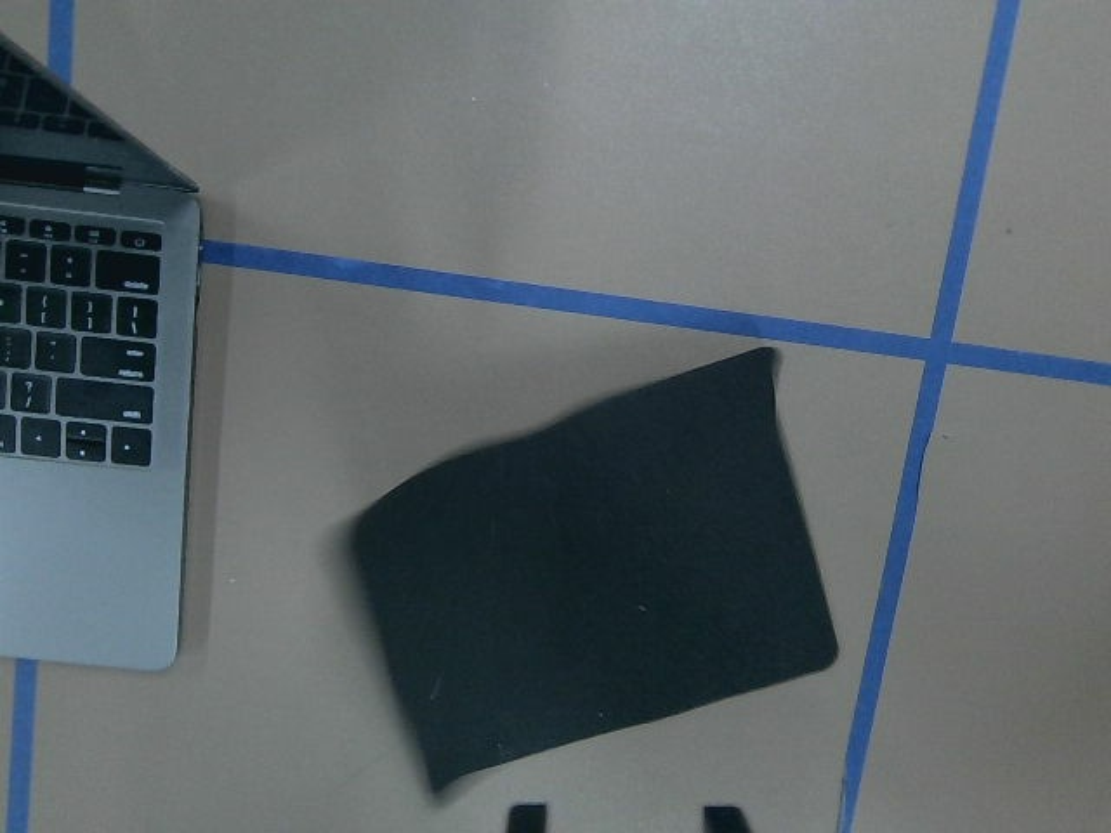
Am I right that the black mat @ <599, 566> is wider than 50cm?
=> No
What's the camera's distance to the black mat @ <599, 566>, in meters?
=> Around 0.367m
